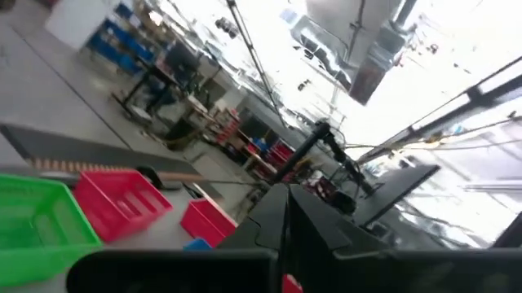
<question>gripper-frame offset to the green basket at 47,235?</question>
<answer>Relative to the jaws and in their own frame, the green basket at 47,235 is 10.7 inches to the left, 5.9 inches down and 6.4 inches forward.</answer>
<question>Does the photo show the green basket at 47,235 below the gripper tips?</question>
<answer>Yes.</answer>
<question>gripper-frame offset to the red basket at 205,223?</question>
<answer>Relative to the jaws and in their own frame, the red basket at 205,223 is 4.8 inches to the left, 10.0 inches down and 13.1 inches forward.</answer>
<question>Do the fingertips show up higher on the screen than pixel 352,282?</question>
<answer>Yes.</answer>
